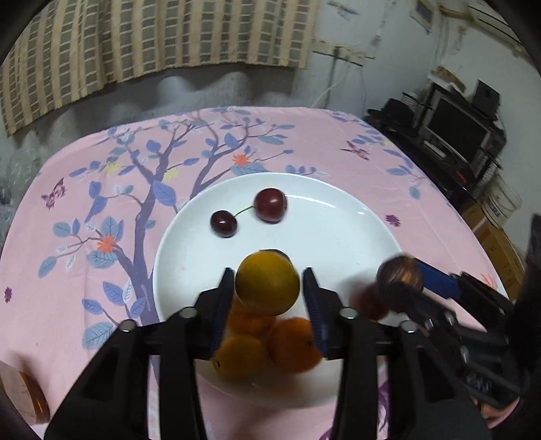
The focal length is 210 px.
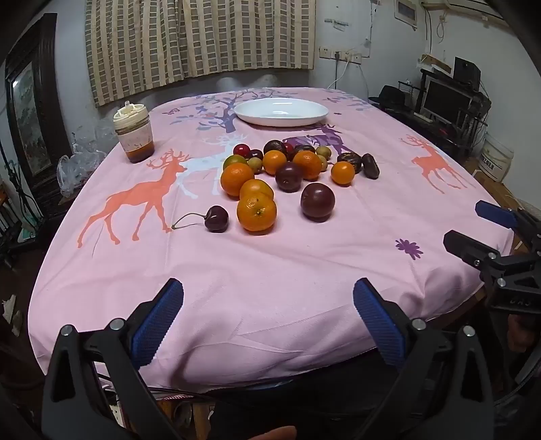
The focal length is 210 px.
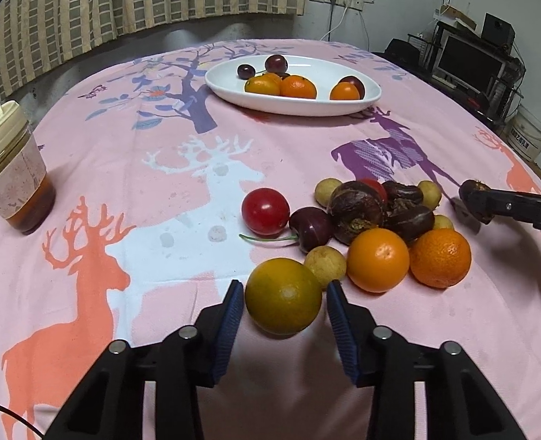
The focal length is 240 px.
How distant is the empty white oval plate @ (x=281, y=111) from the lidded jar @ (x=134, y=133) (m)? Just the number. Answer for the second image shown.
0.409
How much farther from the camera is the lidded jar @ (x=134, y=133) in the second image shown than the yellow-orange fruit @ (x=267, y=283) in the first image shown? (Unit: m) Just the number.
0.226
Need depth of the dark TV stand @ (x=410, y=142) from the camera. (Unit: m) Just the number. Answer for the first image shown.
0.811
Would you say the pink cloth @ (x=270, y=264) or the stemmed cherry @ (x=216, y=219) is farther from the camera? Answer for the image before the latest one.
stemmed cherry
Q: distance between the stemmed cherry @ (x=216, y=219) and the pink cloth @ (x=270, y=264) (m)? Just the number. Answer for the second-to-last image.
0.082
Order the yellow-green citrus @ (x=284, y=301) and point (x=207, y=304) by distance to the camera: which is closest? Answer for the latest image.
yellow-green citrus @ (x=284, y=301)
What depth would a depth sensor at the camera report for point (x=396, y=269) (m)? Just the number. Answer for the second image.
0.169
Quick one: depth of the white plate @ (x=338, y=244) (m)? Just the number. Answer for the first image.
0.234
